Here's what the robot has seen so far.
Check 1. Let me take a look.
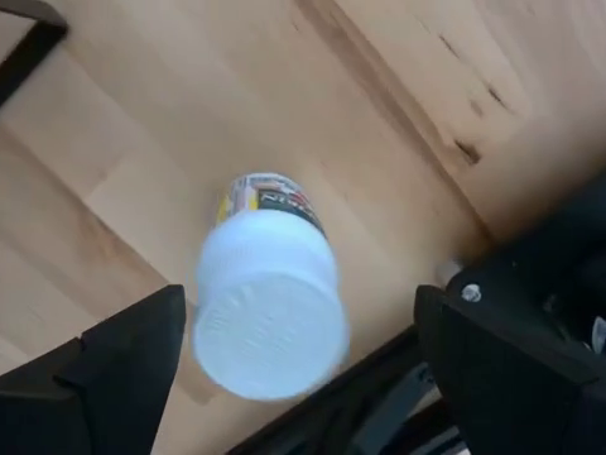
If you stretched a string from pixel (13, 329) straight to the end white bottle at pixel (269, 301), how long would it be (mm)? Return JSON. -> {"value_mm": 179}
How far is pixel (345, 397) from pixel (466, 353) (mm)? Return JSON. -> {"value_mm": 144}
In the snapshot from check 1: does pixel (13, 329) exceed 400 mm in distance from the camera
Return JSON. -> {"value": false}
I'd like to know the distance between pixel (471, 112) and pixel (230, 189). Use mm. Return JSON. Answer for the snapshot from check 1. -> {"value_mm": 113}
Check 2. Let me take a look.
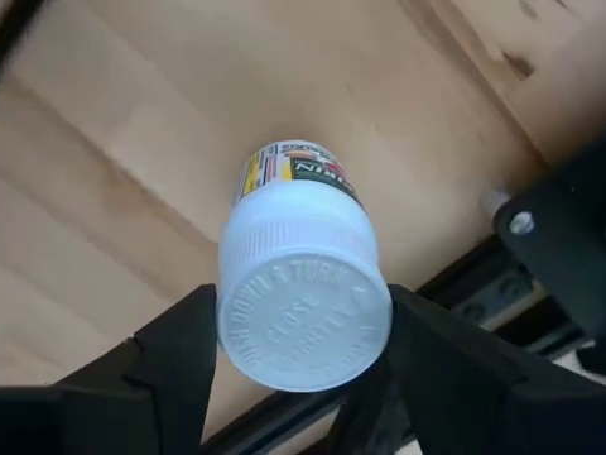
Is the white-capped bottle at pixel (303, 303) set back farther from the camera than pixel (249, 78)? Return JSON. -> {"value": false}
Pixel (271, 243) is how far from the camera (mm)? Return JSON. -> {"value_mm": 96}
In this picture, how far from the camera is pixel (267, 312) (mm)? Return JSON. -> {"value_mm": 96}
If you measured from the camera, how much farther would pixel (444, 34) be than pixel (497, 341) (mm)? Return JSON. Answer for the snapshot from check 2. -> {"value_mm": 91}
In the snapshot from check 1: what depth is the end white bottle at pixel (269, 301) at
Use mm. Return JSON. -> {"value_mm": 102}
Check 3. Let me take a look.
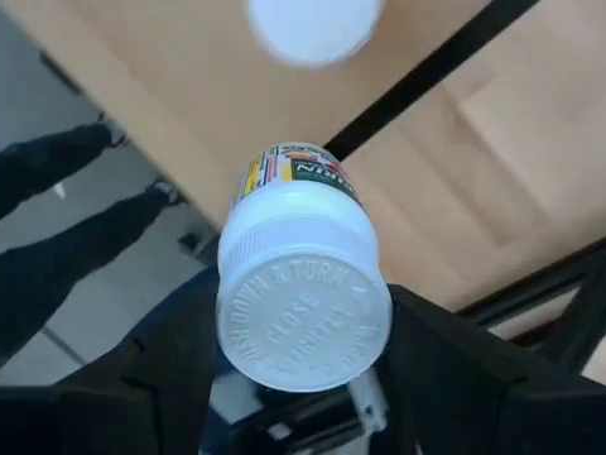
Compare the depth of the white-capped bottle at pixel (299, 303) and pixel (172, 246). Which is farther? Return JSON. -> {"value": "pixel (172, 246)"}
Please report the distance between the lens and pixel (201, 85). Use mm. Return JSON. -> {"value_mm": 218}
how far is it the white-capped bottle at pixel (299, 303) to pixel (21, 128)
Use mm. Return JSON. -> {"value_mm": 1602}
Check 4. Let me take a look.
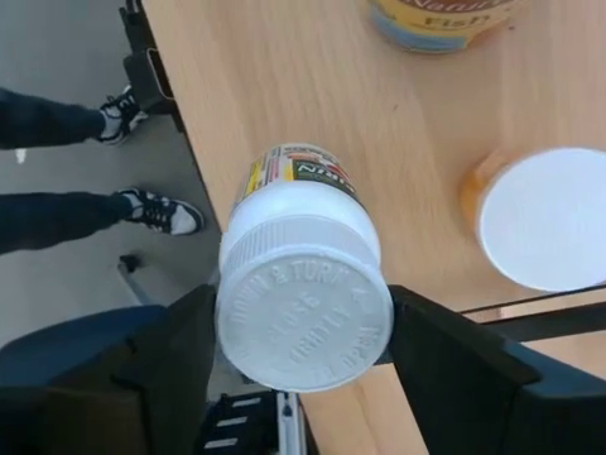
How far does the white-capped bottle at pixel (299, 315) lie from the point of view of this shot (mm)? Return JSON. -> {"value_mm": 97}
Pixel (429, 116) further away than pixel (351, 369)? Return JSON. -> {"value": true}
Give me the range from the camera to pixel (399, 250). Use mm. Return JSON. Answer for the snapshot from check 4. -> {"value_mm": 202}
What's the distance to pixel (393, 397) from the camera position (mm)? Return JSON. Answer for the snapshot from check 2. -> {"value_mm": 192}
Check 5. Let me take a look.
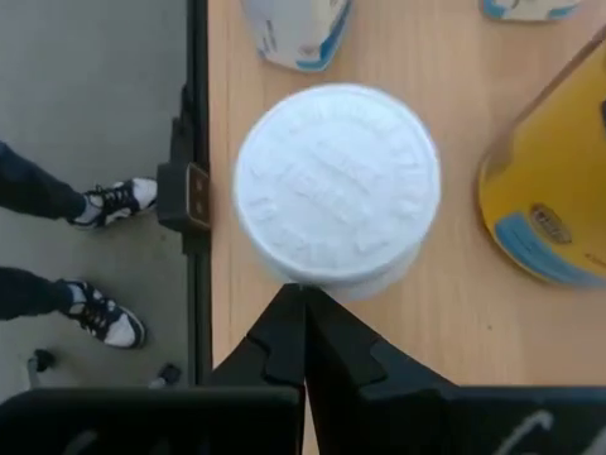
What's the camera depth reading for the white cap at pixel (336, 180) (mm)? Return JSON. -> {"value_mm": 86}
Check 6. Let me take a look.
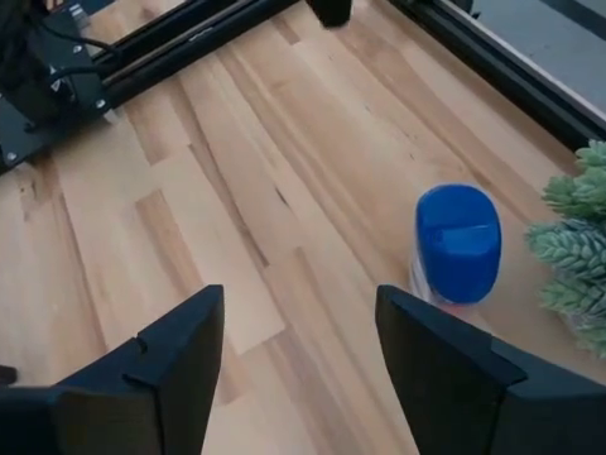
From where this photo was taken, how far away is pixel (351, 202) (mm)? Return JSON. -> {"value_mm": 337}
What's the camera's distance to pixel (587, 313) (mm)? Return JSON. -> {"value_mm": 203}
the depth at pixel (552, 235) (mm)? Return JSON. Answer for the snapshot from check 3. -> {"value_mm": 364}
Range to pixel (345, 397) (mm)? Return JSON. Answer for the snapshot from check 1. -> {"value_mm": 216}
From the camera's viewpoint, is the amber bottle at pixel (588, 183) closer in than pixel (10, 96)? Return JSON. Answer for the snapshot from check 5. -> {"value": true}
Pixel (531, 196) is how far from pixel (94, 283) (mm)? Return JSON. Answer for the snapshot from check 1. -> {"value_mm": 219}
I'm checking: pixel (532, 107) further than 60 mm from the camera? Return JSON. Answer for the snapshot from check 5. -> {"value": true}
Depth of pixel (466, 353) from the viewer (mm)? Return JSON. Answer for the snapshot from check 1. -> {"value_mm": 87}
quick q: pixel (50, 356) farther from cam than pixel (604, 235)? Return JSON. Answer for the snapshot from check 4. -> {"value": true}
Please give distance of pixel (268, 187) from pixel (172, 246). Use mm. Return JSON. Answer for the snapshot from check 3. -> {"value_mm": 1371}
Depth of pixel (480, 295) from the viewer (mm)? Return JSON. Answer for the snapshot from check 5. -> {"value_mm": 165}
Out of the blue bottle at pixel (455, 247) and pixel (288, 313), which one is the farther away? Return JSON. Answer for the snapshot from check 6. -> {"value": "pixel (288, 313)"}
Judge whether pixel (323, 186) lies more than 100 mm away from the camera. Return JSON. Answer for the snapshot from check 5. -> {"value": false}
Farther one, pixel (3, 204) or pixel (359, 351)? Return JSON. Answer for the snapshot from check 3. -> {"value": "pixel (3, 204)"}
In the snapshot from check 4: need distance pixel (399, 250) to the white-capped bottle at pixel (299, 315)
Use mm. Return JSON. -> {"value_mm": 116}
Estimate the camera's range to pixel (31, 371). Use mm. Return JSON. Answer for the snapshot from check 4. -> {"value_mm": 839}
